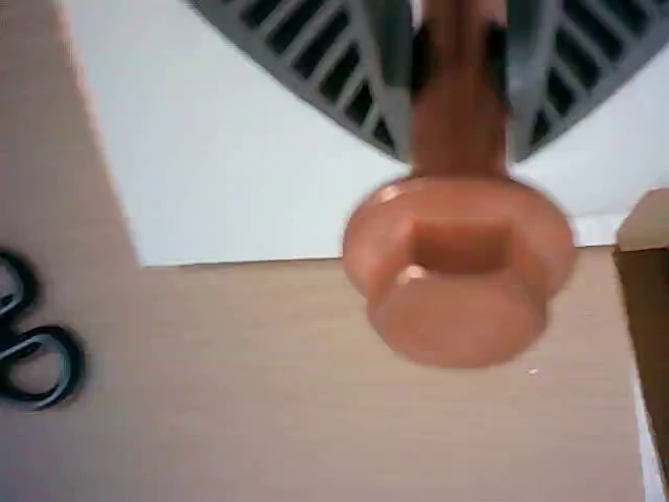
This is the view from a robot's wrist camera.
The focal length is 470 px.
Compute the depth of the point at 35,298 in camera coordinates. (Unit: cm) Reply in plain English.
About 25.0cm from the camera.
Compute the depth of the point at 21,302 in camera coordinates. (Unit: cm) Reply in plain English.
About 24.7cm from the camera.
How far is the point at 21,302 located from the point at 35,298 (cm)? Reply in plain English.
The distance is about 0.6cm.
